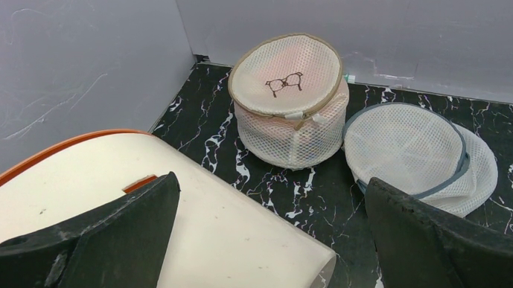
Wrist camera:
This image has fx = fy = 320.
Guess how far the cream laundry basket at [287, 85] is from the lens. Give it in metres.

around 0.467 metres

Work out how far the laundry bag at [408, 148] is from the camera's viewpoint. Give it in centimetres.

around 45.2 centimetres

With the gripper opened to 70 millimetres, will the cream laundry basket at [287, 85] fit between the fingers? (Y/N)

N

